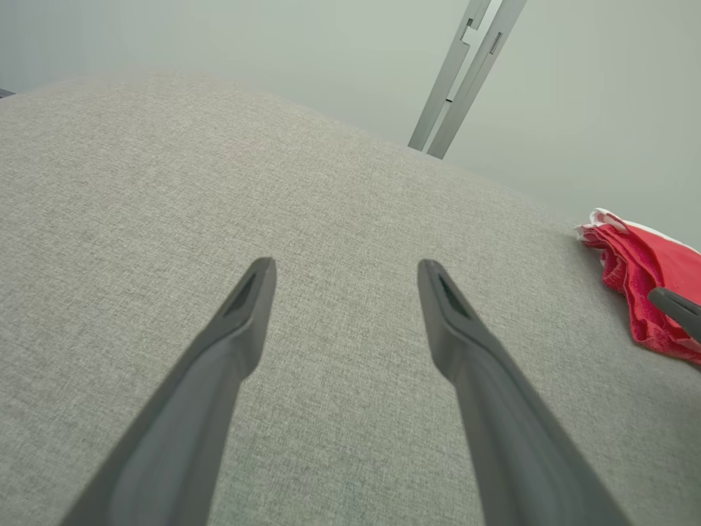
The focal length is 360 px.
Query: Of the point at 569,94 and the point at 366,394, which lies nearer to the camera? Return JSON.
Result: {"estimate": "point at 366,394"}
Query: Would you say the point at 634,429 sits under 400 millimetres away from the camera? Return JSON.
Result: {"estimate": true}
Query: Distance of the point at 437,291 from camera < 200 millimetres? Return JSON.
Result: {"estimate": true}
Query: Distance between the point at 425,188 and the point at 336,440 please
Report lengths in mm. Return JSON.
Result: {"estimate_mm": 260}
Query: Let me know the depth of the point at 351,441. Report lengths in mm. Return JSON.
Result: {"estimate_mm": 169}
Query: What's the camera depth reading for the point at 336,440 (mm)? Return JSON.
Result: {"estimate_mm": 167}
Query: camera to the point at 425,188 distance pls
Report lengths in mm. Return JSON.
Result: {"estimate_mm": 356}
